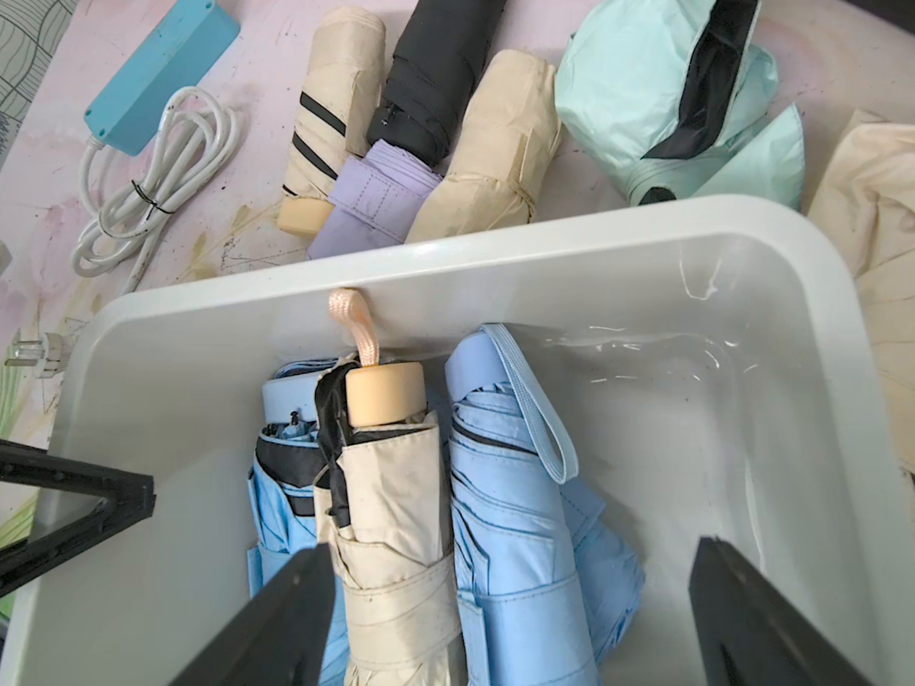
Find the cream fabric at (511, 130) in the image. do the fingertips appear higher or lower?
lower
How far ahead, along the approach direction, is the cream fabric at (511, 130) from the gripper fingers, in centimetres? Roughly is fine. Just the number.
22
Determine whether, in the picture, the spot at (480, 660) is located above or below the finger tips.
below
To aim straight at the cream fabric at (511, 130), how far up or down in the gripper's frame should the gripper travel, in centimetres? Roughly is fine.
up: 4
